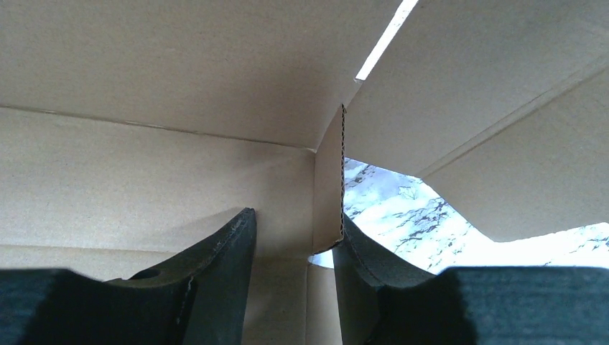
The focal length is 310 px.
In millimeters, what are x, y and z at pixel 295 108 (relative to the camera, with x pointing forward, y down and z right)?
(132, -28, -5)

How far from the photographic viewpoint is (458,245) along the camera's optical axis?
7.18 inches

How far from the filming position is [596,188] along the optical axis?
12.9 cm

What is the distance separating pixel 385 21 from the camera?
0.295 feet

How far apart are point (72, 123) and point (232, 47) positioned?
0.092 metres

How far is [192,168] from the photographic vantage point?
14.7 cm

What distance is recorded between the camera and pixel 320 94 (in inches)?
4.81

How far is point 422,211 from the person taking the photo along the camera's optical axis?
0.182 meters

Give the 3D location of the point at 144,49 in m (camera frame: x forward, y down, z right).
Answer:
(0.102, -0.042, -0.054)

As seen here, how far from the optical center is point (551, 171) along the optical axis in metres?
0.132

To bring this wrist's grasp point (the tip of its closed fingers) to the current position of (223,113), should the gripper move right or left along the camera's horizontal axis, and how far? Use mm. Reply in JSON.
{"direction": "left", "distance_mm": 30}

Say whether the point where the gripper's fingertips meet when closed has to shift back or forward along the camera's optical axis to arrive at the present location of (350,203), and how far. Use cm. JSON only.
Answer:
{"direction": "forward", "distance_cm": 2.3}

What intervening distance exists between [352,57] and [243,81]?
4.2cm

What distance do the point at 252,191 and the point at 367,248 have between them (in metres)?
0.074

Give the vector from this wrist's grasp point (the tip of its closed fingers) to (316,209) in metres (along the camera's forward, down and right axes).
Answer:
(0.002, -0.003, 0.012)

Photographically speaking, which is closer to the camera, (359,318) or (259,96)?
(359,318)

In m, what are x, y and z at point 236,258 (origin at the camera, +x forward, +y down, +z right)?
(0.104, 0.028, -0.024)

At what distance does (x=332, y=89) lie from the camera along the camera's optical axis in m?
0.119

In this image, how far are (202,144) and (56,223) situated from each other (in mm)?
68

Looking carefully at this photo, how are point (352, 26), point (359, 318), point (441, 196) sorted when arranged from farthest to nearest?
point (441, 196) → point (352, 26) → point (359, 318)

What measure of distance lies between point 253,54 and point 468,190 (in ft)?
0.437

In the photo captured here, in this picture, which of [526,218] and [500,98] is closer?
[500,98]

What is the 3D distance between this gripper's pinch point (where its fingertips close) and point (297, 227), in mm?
8

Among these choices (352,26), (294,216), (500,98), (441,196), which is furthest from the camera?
(441,196)

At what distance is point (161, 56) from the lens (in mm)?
105

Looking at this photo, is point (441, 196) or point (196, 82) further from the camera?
point (441, 196)

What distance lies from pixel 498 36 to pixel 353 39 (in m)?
0.042
